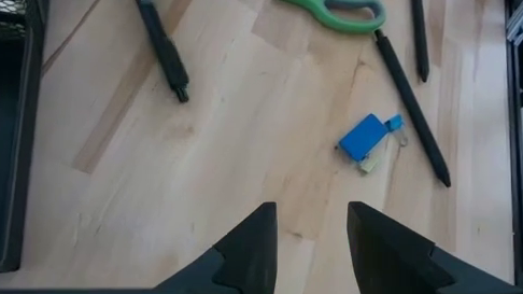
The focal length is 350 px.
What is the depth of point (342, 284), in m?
0.216
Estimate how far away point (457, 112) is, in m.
0.323
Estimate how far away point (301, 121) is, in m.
0.242
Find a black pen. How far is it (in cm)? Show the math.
Position in the image: (427, 141)
Edges: (377, 30), (448, 187)
Size in pixels = sqrt((448 - 377)^2 + (187 - 30)^2) = 172 px
True size ≈ 14.6 cm
Distance = focal length * true size / size in pixels = 350 * 14.6 / 172 = 29.7 cm
